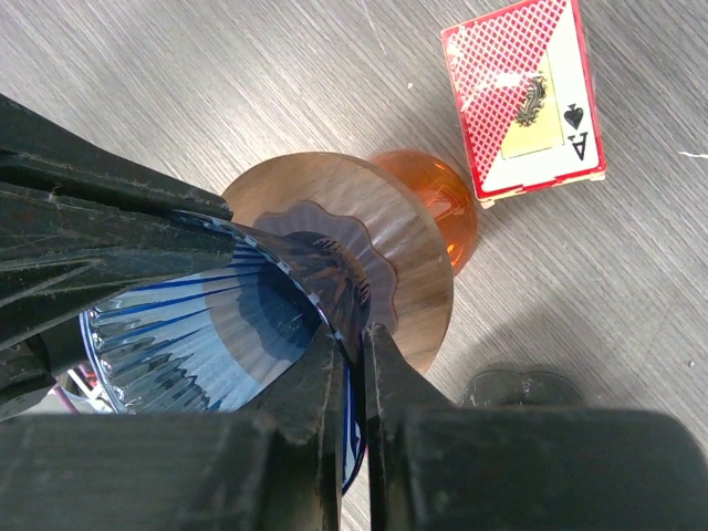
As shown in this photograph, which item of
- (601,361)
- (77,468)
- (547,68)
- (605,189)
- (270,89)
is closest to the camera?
(77,468)

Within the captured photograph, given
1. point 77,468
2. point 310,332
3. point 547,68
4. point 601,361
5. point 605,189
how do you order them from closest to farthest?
point 77,468, point 310,332, point 547,68, point 605,189, point 601,361

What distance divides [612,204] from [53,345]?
39.3 cm

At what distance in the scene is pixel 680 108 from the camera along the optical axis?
0.766 feet

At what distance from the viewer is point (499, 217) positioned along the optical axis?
28.1 centimetres

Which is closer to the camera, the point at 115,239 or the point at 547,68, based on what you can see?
the point at 115,239

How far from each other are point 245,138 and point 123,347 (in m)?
0.211

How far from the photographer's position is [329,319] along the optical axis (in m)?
0.111

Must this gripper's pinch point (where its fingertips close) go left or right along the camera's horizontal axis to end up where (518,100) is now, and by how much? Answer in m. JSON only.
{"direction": "right", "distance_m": 0.083}

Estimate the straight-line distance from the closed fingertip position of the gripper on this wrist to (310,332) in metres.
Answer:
0.033

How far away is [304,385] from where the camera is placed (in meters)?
0.091

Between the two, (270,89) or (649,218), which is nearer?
(649,218)

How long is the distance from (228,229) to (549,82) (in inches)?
7.36

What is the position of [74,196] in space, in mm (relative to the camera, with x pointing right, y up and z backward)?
(-59, 15, -103)

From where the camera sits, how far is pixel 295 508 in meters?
0.047

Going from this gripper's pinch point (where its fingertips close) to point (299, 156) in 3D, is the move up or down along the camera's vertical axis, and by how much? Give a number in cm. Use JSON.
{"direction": "up", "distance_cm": 5.7}

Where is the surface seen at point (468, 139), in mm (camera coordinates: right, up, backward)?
(62, 68, -256)

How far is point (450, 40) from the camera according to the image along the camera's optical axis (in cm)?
24.7

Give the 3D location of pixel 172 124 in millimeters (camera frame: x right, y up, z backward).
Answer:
(-132, 102, -350)

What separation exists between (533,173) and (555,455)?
239 millimetres

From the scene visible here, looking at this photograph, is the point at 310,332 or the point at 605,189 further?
the point at 605,189

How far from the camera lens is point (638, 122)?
0.795 feet

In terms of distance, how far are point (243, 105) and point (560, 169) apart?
0.675 ft

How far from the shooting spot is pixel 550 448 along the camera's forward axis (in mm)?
32

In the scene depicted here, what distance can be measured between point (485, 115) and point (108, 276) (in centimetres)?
20.1

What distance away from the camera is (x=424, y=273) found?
0.158 meters

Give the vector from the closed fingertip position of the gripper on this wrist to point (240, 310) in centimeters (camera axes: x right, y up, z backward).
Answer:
(-4.2, 0.4, -2.5)
